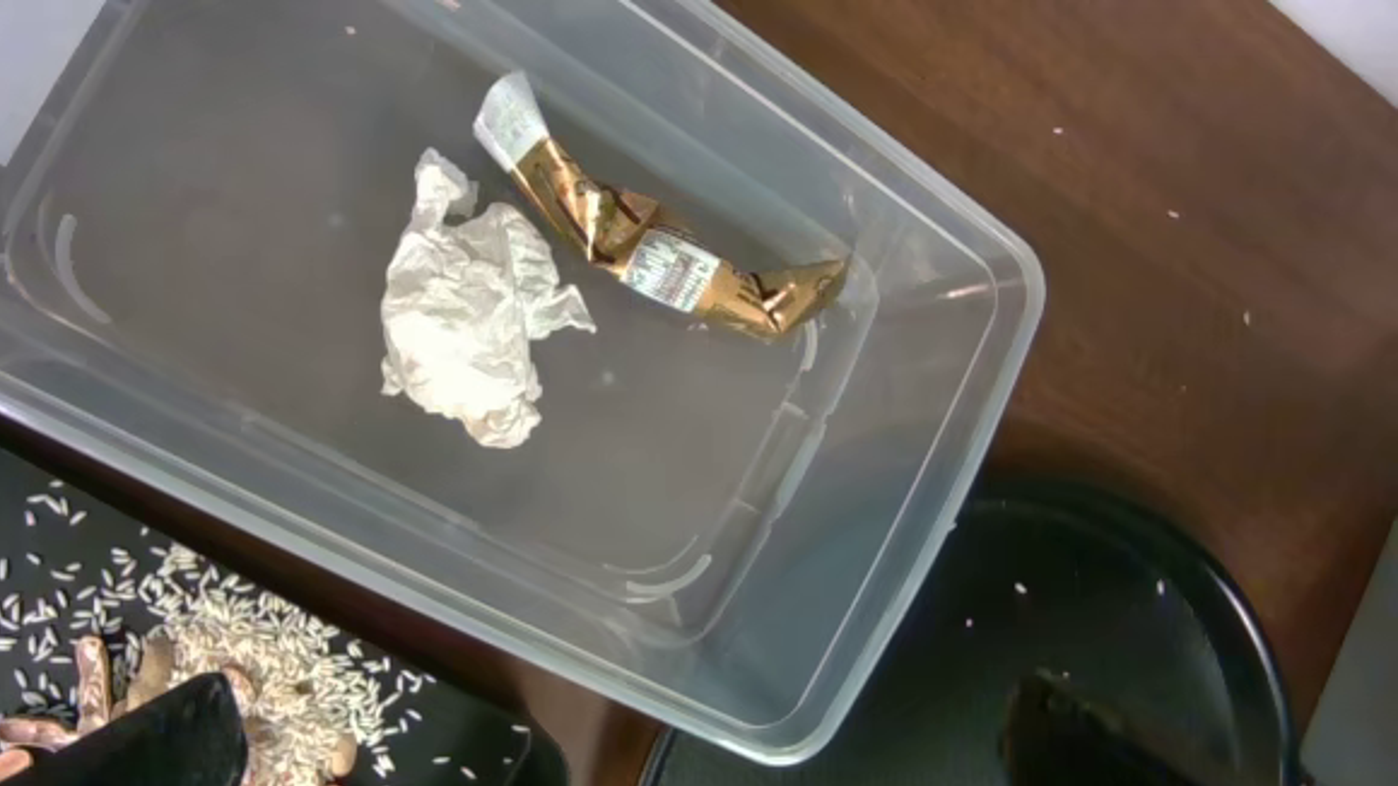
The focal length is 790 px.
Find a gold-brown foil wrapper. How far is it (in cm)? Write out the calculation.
Pixel: (613, 220)
Edges: (514, 180), (820, 310)
Apparent size = sqrt((820 - 514)^2 + (310 - 180)^2) = 332 px
Actual size ≈ 12.5 cm
Distance from the camera = focal length * actual size / apparent size = 790 * 12.5 / 332 = 29.7 cm
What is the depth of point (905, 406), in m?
0.286
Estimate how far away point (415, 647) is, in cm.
31.6
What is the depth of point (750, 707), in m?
0.257
